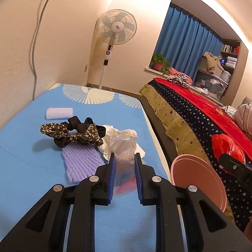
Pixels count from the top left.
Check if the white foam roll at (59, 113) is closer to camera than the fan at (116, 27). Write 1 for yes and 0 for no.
1
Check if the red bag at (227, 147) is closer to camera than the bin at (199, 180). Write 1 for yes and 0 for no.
1
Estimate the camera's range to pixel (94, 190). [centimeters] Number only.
7.0
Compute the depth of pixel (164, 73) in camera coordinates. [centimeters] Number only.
158.3
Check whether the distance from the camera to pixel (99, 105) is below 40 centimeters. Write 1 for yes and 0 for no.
0
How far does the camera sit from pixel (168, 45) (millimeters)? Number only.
1873
